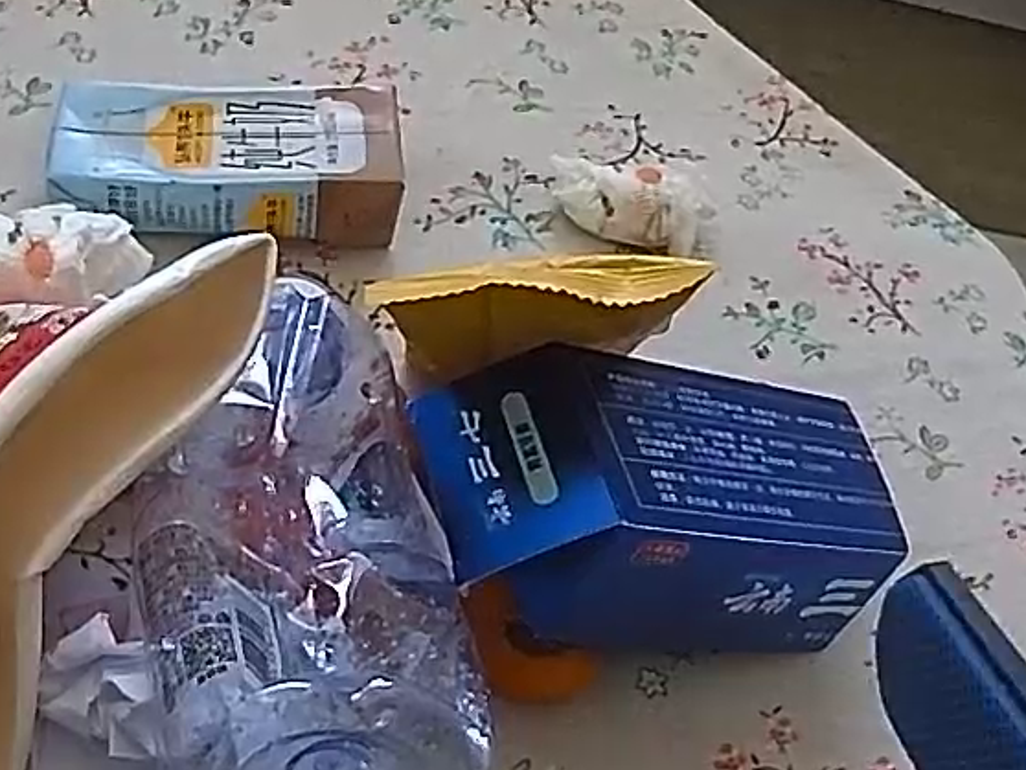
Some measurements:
An arrow in the image starts at the cream lid and ends at the yellow packet at [545, 300]. Ignoring vertical movement, which way does it point, left or right? Answer in JSON.
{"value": "right"}

If a sideways scanning beam hits the yellow packet at [545, 300] after the cream lid, is it travelling toward the left or right? Answer in JSON.
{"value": "right"}

Splitting the photo down the middle, which half would be wrong to throw away if the part of the milk carton at [223, 162] is needed, left or right? Answer in JSON.
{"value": "left"}

